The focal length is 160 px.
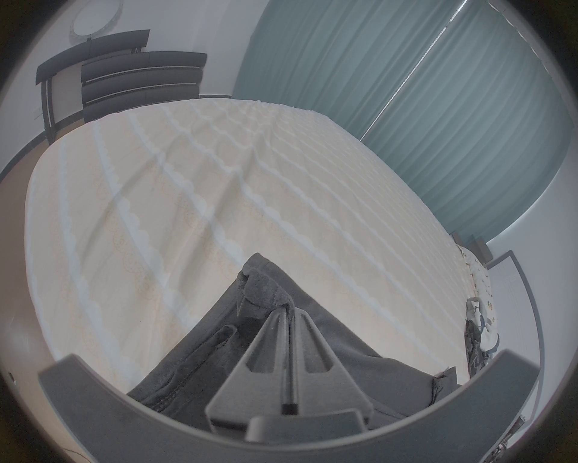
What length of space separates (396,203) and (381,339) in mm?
513

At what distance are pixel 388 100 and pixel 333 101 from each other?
48.6 cm

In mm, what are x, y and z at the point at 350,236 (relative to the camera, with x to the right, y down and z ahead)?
(110, 8, 267)

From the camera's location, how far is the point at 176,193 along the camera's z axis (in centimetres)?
16.5

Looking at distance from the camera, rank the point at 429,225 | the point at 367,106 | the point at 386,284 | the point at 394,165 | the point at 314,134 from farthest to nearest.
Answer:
the point at 394,165 → the point at 367,106 → the point at 429,225 → the point at 314,134 → the point at 386,284

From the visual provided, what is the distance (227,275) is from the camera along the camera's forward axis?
0.147 m

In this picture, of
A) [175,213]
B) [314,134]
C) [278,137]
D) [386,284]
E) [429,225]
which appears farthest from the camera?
[429,225]

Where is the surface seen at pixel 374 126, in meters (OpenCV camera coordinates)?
(0.736, -0.903, 1.082)

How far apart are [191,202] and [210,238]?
0.055 metres

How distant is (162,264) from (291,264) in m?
0.139

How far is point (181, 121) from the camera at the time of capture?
252 millimetres

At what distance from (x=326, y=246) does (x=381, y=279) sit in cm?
12.3

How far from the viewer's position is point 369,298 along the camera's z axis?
0.208 m

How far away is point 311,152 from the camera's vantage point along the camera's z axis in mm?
410

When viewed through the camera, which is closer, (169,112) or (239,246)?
(239,246)

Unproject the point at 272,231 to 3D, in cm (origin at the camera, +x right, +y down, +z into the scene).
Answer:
(-2.1, -0.1, 20.2)

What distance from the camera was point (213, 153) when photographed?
0.779ft

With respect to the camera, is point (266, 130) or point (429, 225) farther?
point (429, 225)

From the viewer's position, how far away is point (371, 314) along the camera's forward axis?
7.58 inches

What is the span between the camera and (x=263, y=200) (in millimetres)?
224

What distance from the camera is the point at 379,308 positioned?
205 millimetres

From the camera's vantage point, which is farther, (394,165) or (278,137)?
(394,165)

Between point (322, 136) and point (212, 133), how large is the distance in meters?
0.459
